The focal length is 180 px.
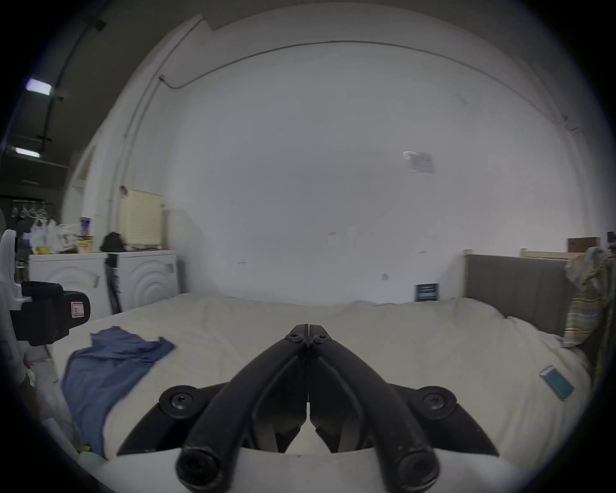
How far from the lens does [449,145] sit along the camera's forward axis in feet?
3.282

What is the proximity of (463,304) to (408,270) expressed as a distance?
1.396 ft

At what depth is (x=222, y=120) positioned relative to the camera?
1.333 meters

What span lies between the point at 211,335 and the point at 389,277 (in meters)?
1.048

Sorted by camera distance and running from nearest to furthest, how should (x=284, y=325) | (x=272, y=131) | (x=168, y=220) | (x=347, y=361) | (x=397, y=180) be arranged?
(x=347, y=361) < (x=284, y=325) < (x=397, y=180) < (x=272, y=131) < (x=168, y=220)

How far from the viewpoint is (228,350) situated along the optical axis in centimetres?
52.7

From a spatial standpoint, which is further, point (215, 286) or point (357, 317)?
point (215, 286)

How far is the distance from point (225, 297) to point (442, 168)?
1.838 metres

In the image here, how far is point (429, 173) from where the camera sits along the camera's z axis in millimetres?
1045

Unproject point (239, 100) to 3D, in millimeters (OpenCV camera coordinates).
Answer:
(-655, -1409, 1305)

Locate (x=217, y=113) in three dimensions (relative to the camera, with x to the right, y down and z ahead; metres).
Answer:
(-0.904, -1.329, 1.349)

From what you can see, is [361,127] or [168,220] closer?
[361,127]

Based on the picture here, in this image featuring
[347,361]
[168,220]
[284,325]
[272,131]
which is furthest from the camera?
[168,220]

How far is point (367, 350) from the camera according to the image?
1.781ft

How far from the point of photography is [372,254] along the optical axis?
111.8 centimetres

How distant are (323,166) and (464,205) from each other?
1.077 meters

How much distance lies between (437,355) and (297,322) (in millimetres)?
614

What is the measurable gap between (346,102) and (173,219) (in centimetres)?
184.8

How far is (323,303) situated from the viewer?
1165 millimetres

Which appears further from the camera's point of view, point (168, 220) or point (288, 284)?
point (168, 220)

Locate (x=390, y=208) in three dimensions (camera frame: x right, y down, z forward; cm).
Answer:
(54.1, -25.3, 110.0)

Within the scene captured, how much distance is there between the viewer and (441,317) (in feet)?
2.278

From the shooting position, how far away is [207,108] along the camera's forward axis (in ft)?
4.520
